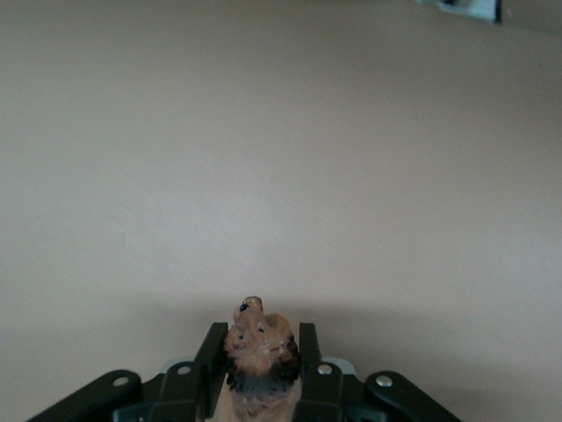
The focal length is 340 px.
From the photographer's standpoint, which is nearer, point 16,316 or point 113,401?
point 113,401

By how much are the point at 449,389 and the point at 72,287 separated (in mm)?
256

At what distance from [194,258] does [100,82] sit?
5.62 inches

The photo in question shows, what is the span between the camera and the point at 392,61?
0.254 m

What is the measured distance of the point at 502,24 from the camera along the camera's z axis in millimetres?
263

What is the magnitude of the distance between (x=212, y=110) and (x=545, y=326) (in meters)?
0.276

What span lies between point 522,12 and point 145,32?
0.289m

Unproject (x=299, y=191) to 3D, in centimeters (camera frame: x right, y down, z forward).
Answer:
(1.1, -1.6, 23.6)

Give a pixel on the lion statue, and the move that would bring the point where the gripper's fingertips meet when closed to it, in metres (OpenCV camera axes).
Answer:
[258,360], offset (0.000, -0.002, -0.025)

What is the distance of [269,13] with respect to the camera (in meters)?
0.254

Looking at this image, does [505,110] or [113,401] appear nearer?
[113,401]

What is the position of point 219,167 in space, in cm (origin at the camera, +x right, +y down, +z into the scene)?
(-4.5, -3.3, 23.6)

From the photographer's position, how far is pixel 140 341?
21.7 cm

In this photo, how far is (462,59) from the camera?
257mm

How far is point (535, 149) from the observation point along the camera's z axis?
25.0 centimetres

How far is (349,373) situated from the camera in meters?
0.153

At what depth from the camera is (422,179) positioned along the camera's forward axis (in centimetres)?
24.2

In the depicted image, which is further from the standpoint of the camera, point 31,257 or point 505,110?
point 505,110
